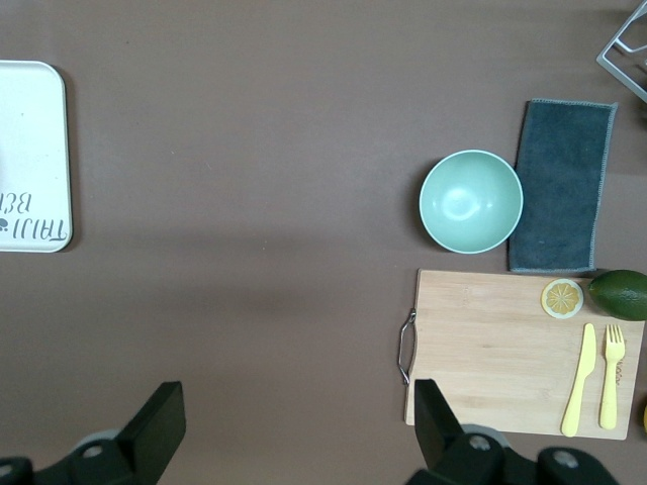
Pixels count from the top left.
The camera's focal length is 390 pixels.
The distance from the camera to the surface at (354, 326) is 57.4 centimetres.
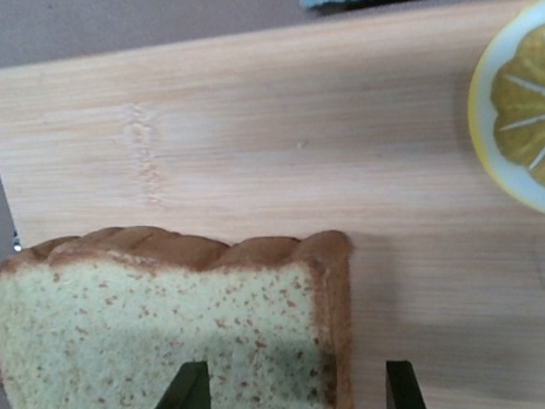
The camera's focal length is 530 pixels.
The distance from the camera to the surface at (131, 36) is 18.7 centimetres.
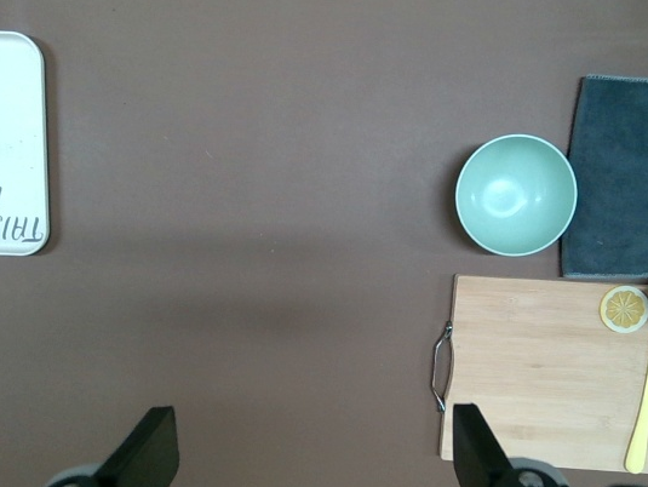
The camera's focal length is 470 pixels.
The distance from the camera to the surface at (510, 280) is 55.3 centimetres.
